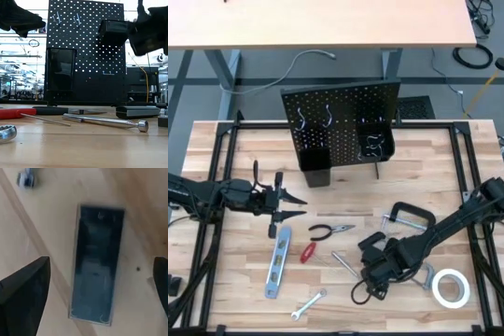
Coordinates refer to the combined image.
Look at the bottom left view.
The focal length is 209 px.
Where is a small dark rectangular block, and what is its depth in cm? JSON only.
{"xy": [96, 264], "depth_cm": 11.1}
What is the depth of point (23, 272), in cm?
8.3
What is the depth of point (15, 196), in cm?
12.1
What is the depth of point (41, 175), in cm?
11.5
